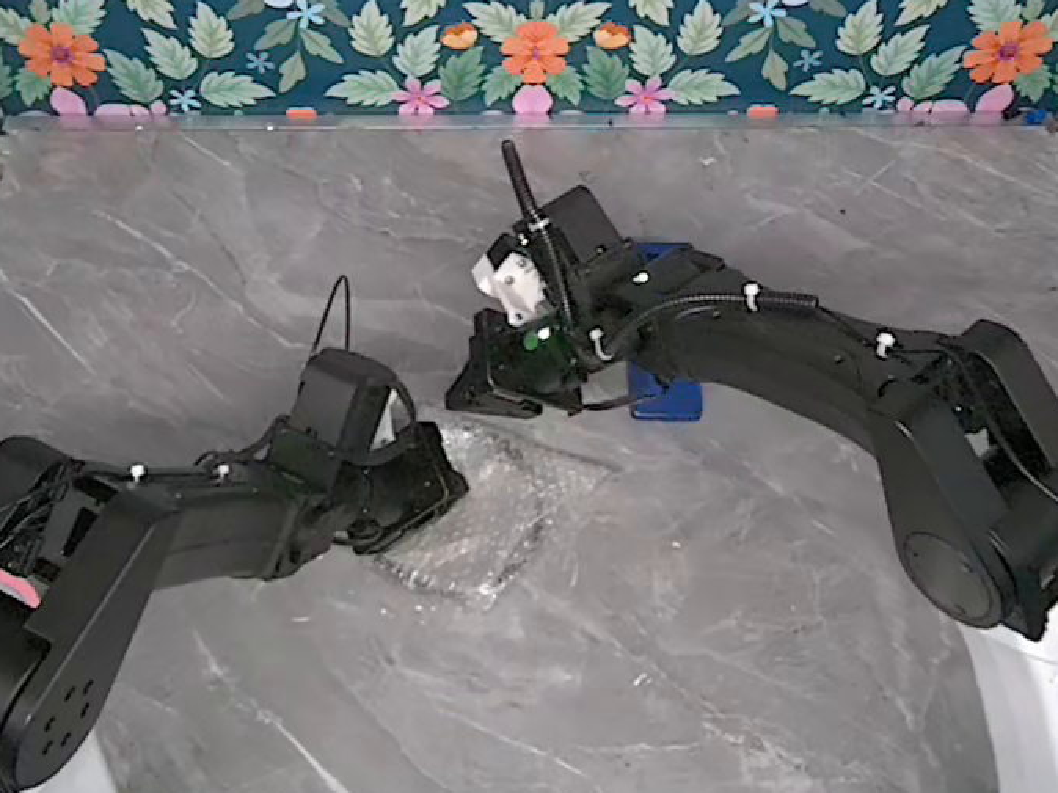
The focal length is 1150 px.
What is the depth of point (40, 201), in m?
1.17
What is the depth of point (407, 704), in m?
0.85
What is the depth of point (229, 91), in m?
1.24
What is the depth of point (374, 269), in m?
1.11
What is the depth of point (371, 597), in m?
0.90
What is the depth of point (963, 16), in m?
1.17
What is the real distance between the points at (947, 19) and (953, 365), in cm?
68.2
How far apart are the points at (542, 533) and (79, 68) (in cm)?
69.1
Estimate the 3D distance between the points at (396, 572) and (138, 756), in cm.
22.4
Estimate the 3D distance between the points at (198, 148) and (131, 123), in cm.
10.2
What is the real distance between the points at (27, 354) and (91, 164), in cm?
23.5
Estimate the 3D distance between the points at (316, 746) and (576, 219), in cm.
42.7
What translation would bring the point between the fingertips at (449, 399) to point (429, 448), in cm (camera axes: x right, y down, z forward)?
-1.3, 2.3, -8.8
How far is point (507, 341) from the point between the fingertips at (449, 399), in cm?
10.2
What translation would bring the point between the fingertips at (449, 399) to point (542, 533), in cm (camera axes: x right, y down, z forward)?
7.5, 10.3, -2.6
